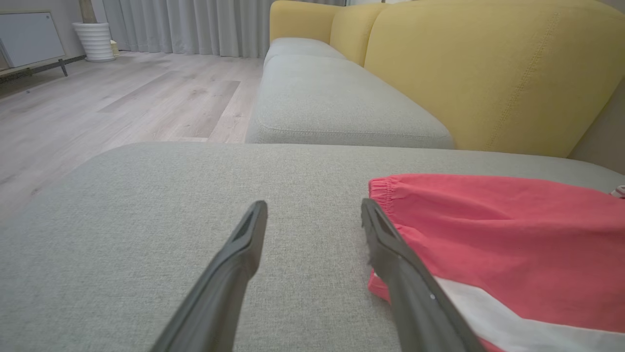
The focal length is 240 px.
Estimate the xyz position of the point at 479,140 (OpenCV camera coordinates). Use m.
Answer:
(0.448, -0.123, 0.631)

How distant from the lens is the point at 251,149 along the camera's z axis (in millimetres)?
396

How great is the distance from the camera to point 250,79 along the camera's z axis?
2.294 meters

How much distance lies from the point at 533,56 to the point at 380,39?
907 mm

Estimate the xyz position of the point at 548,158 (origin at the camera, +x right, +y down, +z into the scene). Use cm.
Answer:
(50.3, -5.9, 48.8)

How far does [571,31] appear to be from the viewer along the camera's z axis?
0.456 m

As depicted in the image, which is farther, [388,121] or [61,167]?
[61,167]

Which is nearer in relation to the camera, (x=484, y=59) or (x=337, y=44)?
(x=484, y=59)

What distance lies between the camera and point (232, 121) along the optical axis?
56.29 inches

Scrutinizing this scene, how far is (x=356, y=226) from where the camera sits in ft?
0.825

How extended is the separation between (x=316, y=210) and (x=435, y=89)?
750 millimetres

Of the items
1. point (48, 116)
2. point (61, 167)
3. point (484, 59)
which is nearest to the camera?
point (484, 59)

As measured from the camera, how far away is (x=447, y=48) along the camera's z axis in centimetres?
74.3

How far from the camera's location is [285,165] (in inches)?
13.74

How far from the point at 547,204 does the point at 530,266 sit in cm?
6.7

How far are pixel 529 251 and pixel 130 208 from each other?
15.06 inches

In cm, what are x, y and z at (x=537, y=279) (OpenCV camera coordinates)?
(17.7, 7.4, 17.9)

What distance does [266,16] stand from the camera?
10.222 ft

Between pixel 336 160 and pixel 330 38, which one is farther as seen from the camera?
pixel 330 38

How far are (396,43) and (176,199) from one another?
117.6cm

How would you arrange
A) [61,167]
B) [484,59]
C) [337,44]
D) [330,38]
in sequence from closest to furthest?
[484,59] < [61,167] < [337,44] < [330,38]

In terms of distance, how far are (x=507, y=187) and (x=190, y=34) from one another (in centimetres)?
397.9

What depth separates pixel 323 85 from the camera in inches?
30.99
